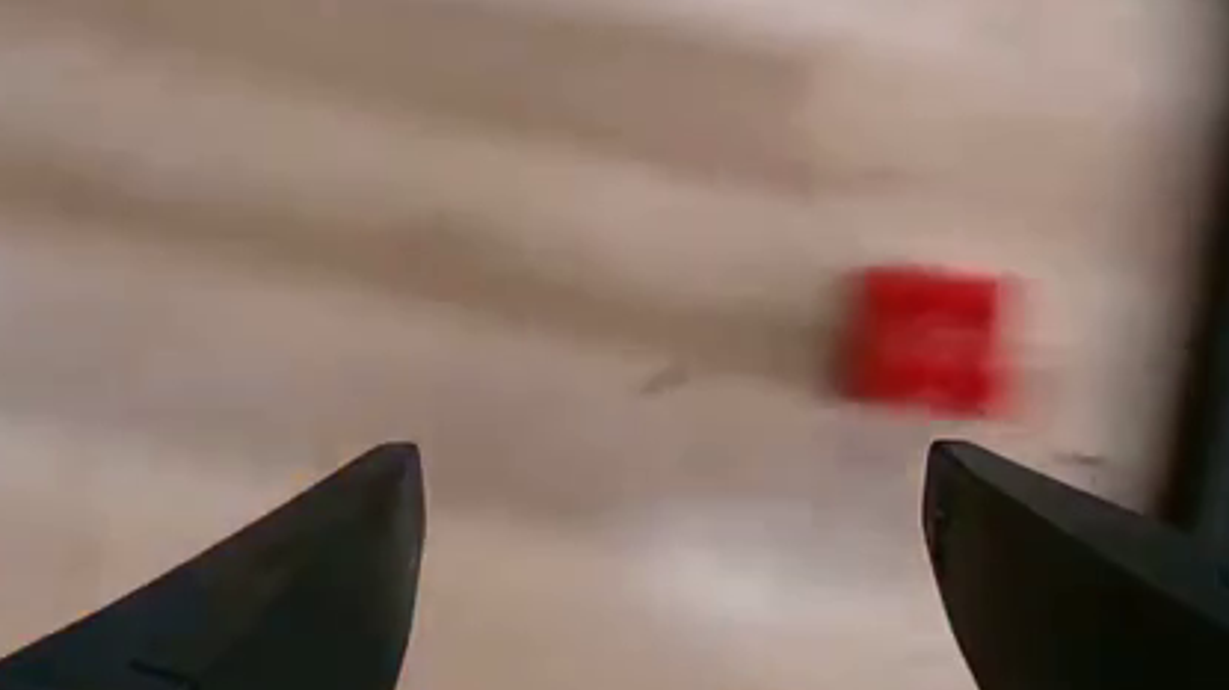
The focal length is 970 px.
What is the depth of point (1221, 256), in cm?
23.5
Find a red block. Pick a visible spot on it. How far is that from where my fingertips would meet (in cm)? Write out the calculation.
Where the fingertips would meet: pixel (688, 480), depth ≈ 10.9 cm
Red block: pixel (919, 359), depth ≈ 21.2 cm
Forward = object depth − fingertip depth = 21.2 − 10.9 = 10.3 cm
Right of the fingertips ≈ 6.1 cm
Down from the fingertips ≈ -0.9 cm
Straight-line distance = √(forward² + right² + down²) = √(10.3² + 6.1² + (-0.9)²) = 12.0 cm
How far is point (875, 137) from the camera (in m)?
0.231
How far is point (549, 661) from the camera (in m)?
0.221
